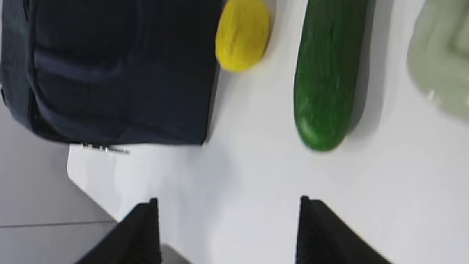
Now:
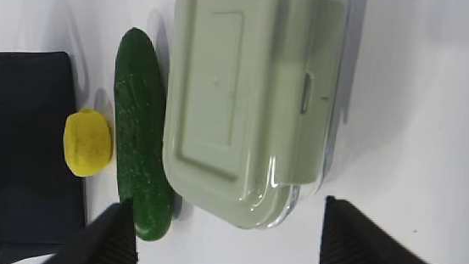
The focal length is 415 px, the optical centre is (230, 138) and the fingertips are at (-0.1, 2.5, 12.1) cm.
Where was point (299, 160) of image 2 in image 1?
out of view
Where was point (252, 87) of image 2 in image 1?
out of view
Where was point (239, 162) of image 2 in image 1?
out of view
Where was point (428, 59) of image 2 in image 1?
out of view
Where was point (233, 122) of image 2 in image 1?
out of view
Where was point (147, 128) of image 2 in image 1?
[348, 22]
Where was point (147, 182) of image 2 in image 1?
[335, 85]
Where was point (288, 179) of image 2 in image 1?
out of view
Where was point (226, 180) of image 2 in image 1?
out of view
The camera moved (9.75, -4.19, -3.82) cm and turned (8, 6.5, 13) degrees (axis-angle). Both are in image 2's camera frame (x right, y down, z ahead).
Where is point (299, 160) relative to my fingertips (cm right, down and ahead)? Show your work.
In image 1: out of view, so can't triangulate
Estimated depth ~ 18.9 cm
Right of the camera = (x - centre x) * depth / focal length = (299 - 230) * 18.9 / 415 = 3.1 cm
Down from the camera = (y - centre y) * depth / focal length = (160 - 138) * 18.9 / 415 = 1.0 cm
Offset = (right, down, depth) - fingertips = (3.1, 1.0, 18.9) - (-0.1, 2.5, 12.1) = (3.2, -1.5, 6.8) cm
Between the fingers? no
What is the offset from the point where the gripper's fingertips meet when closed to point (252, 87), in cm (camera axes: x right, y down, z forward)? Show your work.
In image 1: out of view, so can't triangulate
Estimated depth ~ 19.5 cm
Right of the camera = (x - centre x) * depth / focal length = (252 - 230) * 19.5 / 415 = 1.0 cm
Down from the camera = (y - centre y) * depth / focal length = (87 - 138) * 19.5 / 415 = -2.4 cm
Offset = (right, down, depth) - fingertips = (1.0, -2.4, 19.5) - (-0.1, 2.5, 12.1) = (1.1, -4.9, 7.4) cm
Between the fingers? no
